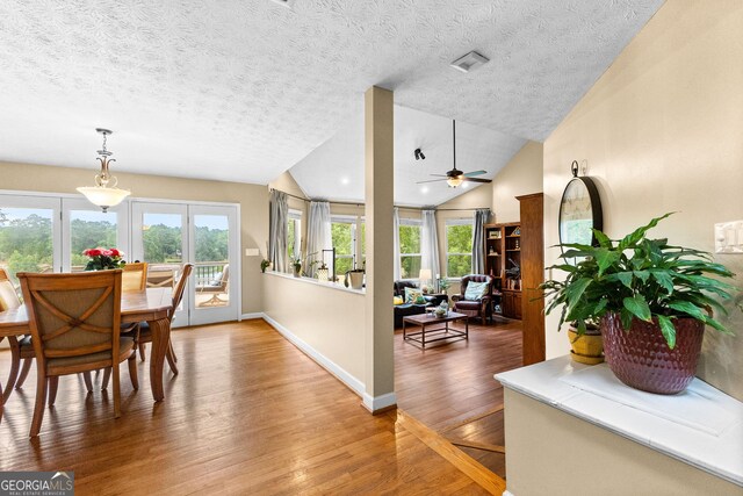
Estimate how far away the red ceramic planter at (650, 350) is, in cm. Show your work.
Edge pixels: (601, 336), (703, 336)
Actual size: about 36.5 cm
Size in pixels = 703 - 601 = 102 px
Focal length: about 320 px
Depth = focal length * actual size / size in pixels = 320 * 36.5 / 102 = 114.5 cm
